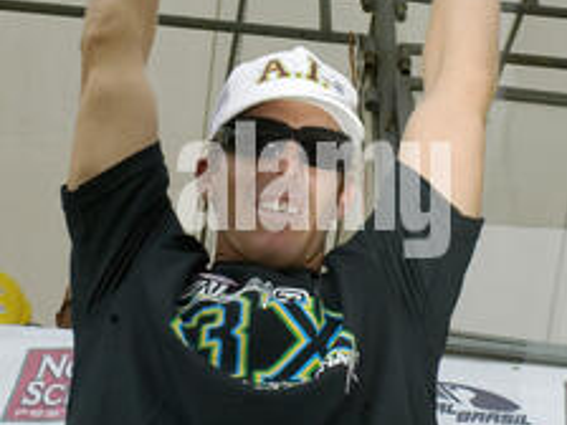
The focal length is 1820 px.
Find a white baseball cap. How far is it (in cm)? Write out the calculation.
Pixel: (289, 84)
Edges: (224, 84), (355, 94)
Apparent size = sqrt((355 - 224)**2 + (94 - 84)**2) = 131 px
Real size ~ 15.8 cm
Depth = focal length * real size / apparent size = 1820 * 15.8 / 131 = 219.5 cm
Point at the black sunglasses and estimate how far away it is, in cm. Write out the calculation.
Pixel: (282, 132)
Edges: (218, 130), (350, 150)
Apparent size = sqrt((350 - 218)**2 + (150 - 130)**2) = 134 px
Real size ~ 15.4 cm
Depth = focal length * real size / apparent size = 1820 * 15.4 / 134 = 209.2 cm
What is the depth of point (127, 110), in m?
2.019
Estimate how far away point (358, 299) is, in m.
1.935
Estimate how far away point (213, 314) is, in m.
1.891
